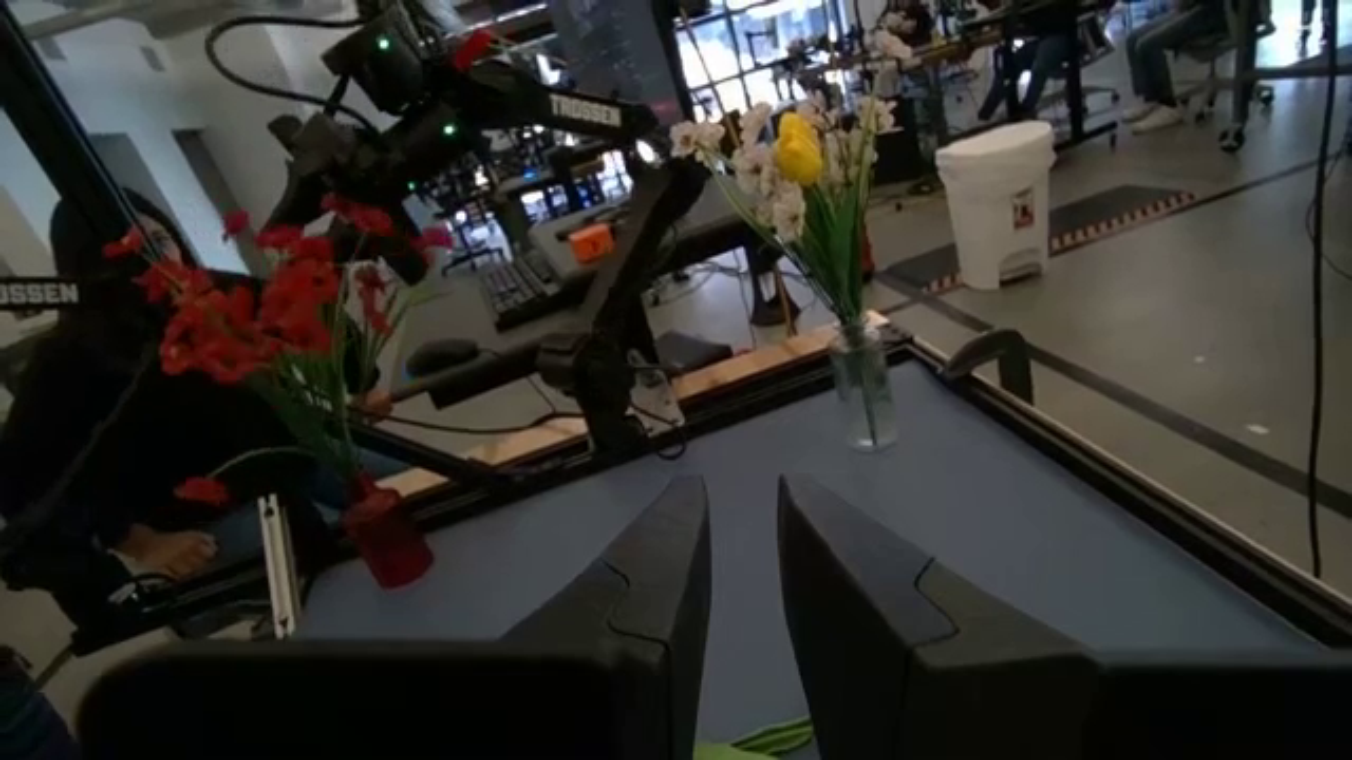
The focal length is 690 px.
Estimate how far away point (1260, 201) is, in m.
3.079
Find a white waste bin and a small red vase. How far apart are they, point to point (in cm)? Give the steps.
White waste bin: pixel (998, 161), depth ≈ 275.5 cm
Small red vase: pixel (383, 530), depth ≈ 68.4 cm
Difference in the image plane ≈ 189.6 cm
Depth difference = 275.5 - 68.4 = 207.1 cm
Distance = sqrt(difference in the image plane^2 + depth difference^2) = sqrt(189.6^2 + 207.1^2) = 280.8 cm
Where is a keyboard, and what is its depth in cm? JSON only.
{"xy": [522, 286], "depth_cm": 125.0}
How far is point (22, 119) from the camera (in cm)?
56.9
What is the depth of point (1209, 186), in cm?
338.4
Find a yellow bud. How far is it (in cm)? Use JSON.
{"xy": [795, 150], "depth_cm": 51.6}
